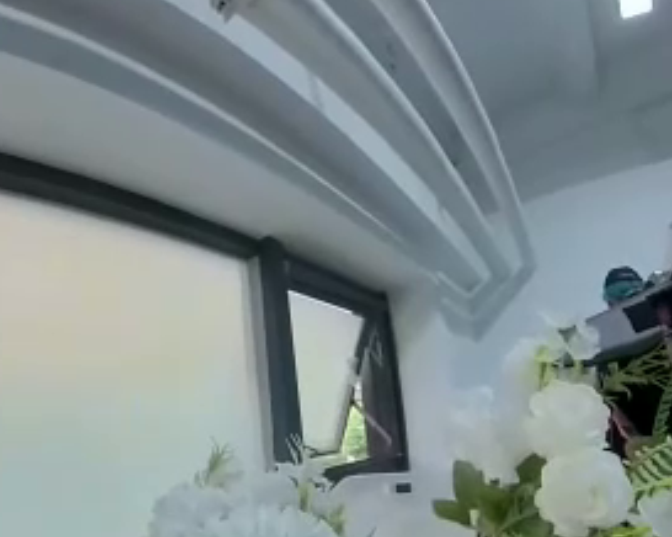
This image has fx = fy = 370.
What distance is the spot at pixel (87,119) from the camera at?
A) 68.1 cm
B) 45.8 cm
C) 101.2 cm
A
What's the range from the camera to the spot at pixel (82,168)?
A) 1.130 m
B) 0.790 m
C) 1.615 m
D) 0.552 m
B
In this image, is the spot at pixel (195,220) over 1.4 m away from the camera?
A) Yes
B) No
B
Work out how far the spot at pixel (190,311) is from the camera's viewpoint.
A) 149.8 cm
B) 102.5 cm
B
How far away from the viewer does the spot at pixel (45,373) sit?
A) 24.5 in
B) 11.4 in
A
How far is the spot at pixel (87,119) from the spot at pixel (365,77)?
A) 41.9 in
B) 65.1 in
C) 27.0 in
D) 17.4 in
C
